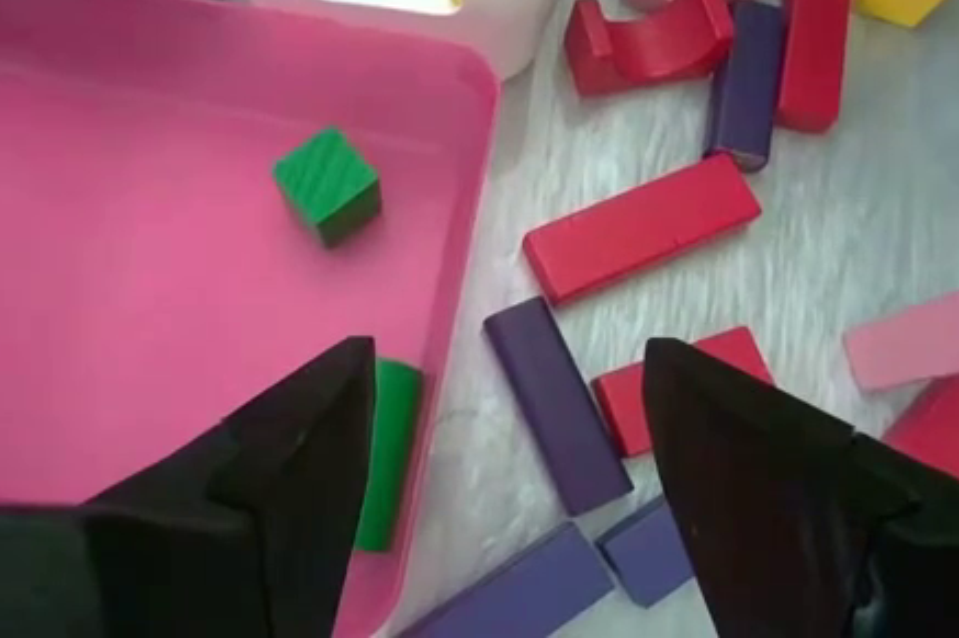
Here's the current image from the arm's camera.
- In a vertically flipped version of this photo, is the red block located at (663, 218) on the right or left?
- right
- If this photo were rotated 360 degrees, which side would the red block located at (663, 218) be on, left or right?
- right
